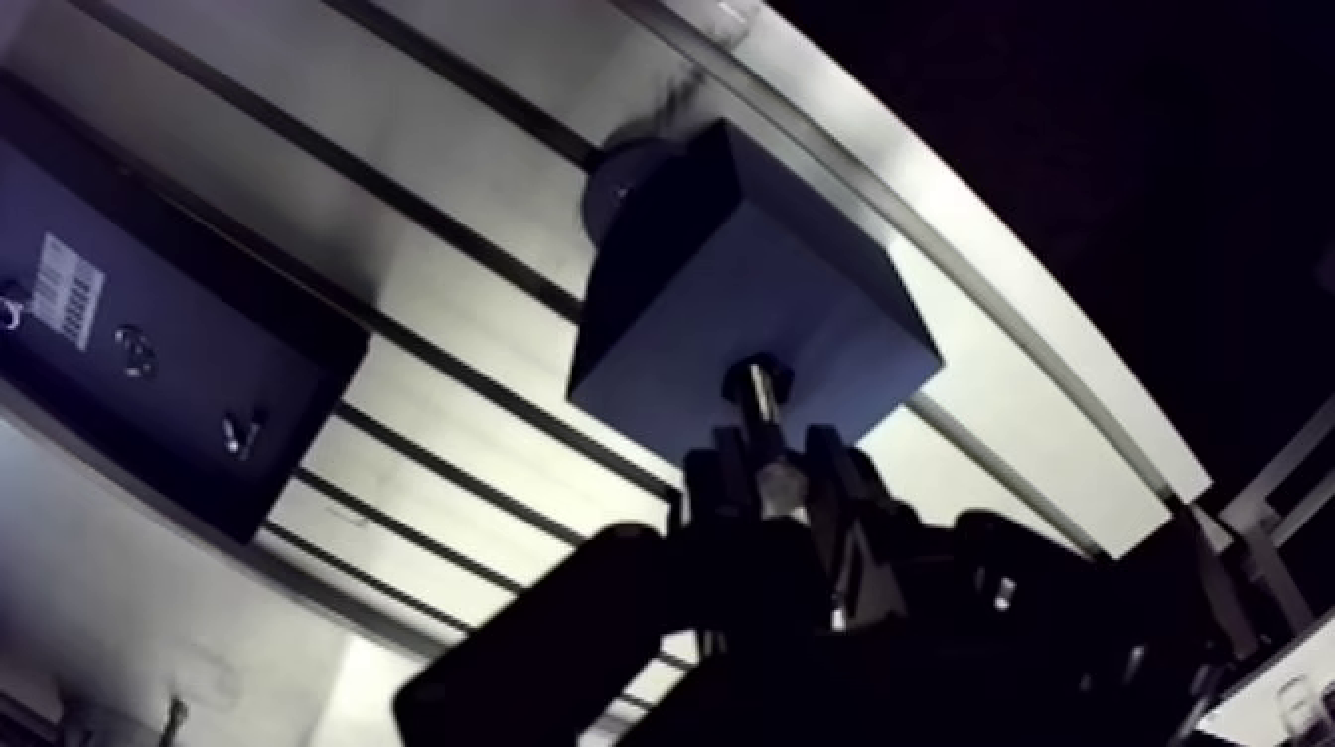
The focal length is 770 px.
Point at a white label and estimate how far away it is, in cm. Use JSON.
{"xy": [66, 289], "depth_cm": 26.2}
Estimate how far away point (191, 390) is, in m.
0.292
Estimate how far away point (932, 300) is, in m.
0.262
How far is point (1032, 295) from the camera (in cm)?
25.9
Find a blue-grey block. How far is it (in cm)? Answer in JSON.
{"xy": [740, 271], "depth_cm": 18.2}
